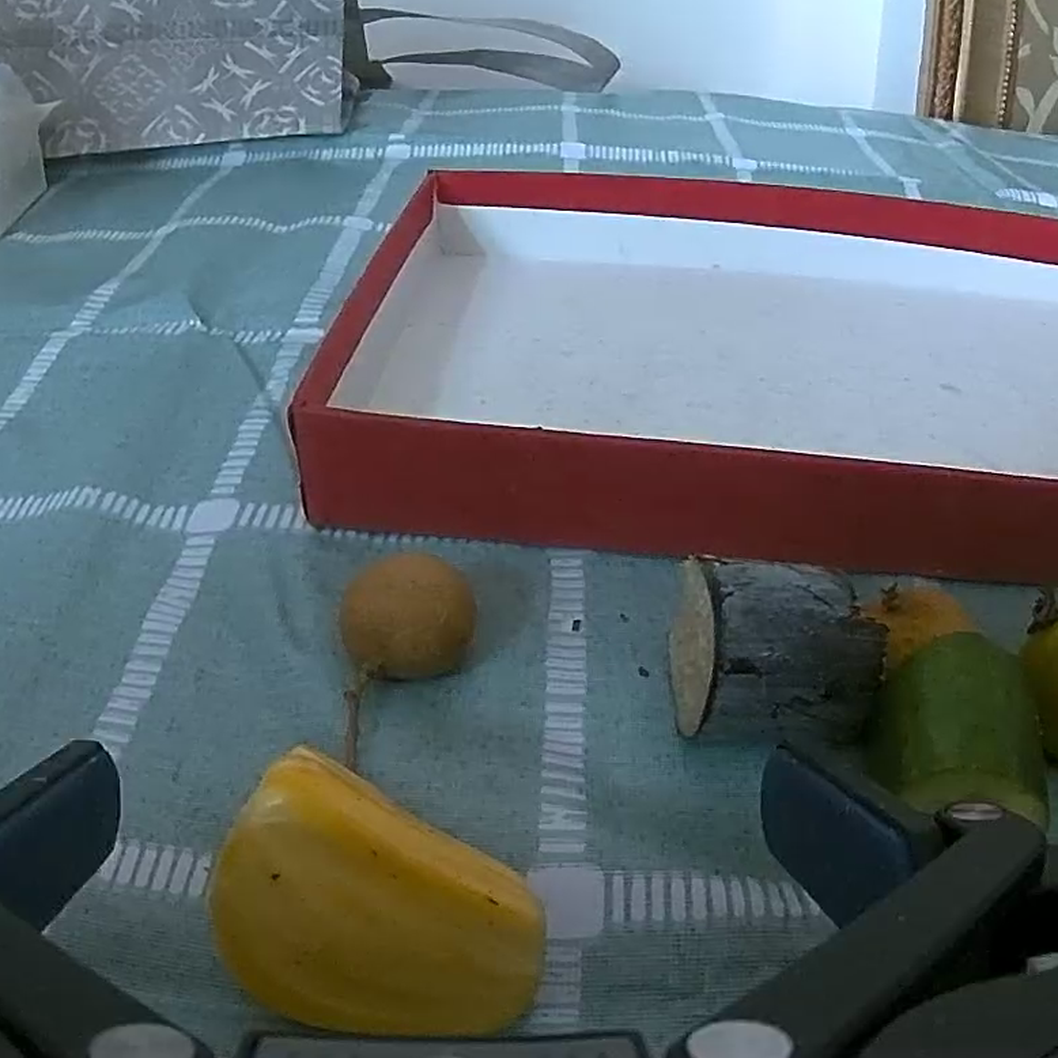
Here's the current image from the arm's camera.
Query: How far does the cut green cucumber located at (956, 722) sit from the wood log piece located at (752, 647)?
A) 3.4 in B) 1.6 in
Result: B) 1.6 in
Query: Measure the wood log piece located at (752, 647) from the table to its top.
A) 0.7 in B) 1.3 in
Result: B) 1.3 in
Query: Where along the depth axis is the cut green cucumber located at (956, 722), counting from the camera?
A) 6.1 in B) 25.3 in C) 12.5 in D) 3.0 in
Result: A) 6.1 in
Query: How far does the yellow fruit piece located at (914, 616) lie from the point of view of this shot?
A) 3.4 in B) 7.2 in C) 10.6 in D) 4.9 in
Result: B) 7.2 in
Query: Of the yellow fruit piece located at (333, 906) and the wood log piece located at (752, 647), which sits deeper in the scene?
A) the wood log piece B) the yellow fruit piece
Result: A) the wood log piece
